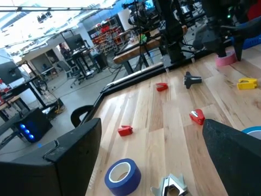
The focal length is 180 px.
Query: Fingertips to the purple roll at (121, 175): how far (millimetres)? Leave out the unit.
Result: 233
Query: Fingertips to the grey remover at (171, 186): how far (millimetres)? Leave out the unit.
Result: 178
